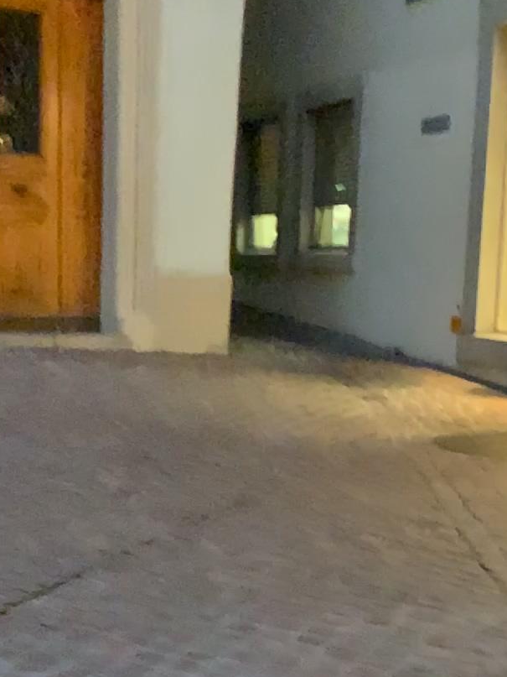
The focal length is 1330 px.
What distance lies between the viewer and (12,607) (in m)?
3.58

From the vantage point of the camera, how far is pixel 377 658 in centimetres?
350

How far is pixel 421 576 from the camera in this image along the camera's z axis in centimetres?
427

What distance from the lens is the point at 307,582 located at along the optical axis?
161 inches
